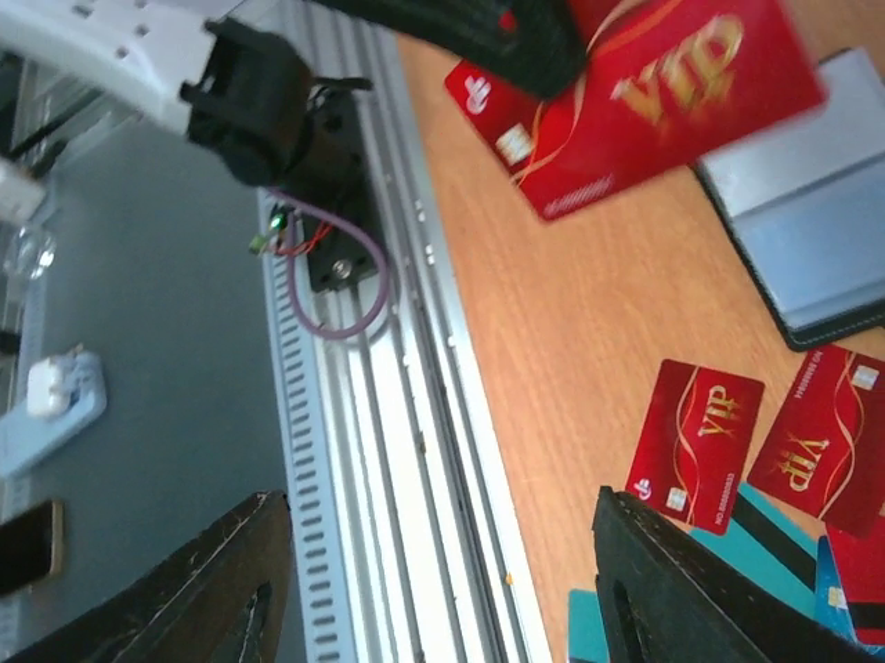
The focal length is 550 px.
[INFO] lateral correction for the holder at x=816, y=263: Right
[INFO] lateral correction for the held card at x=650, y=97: Right
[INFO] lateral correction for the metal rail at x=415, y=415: Left
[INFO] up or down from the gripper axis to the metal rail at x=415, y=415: Down
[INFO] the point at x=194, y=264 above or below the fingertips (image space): Above
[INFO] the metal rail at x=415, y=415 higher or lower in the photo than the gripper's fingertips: Higher
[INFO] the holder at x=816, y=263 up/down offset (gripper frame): Down by 0.02 m
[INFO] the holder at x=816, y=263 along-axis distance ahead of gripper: 0.20 m
